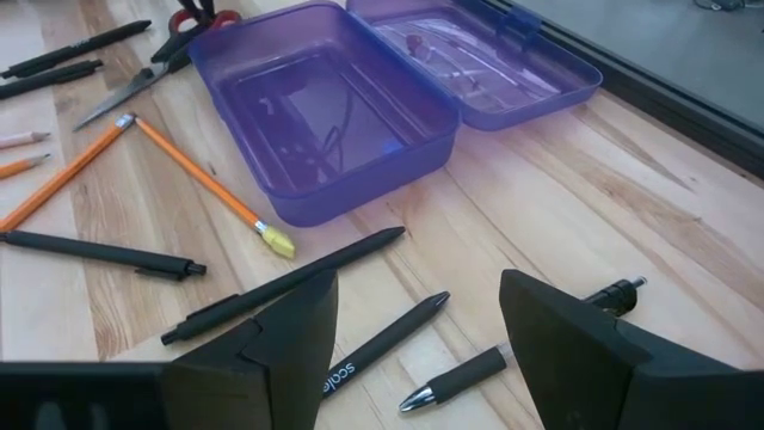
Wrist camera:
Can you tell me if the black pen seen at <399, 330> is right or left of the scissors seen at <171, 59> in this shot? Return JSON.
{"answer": "right"}
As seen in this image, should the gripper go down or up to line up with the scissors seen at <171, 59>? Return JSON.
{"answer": "up"}
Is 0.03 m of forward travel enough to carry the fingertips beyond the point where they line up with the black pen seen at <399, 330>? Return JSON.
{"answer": false}
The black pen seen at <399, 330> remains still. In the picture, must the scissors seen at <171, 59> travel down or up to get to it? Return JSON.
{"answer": "down"}
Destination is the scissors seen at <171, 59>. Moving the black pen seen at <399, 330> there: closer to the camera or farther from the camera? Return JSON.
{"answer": "farther"}
